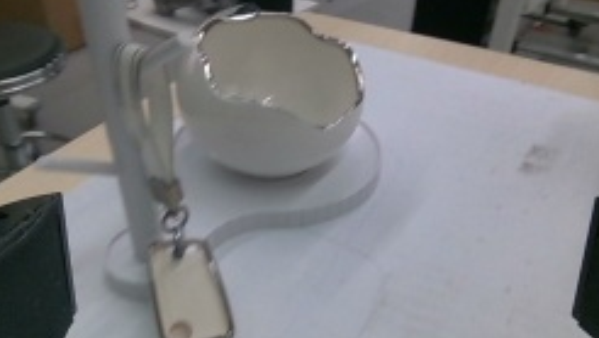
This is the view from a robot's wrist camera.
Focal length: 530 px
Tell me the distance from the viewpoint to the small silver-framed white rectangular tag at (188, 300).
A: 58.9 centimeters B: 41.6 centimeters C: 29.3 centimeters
C: 29.3 centimeters
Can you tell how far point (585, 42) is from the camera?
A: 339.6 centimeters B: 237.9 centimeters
B: 237.9 centimeters
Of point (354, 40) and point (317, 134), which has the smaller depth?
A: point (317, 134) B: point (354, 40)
A: point (317, 134)
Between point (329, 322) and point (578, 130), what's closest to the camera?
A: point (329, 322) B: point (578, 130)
A: point (329, 322)
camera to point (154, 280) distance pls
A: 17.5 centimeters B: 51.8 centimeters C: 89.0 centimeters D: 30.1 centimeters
D: 30.1 centimeters
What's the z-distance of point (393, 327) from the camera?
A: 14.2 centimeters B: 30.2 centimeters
B: 30.2 centimeters
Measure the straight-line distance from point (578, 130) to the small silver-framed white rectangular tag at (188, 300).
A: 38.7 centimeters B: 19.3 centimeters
A: 38.7 centimeters
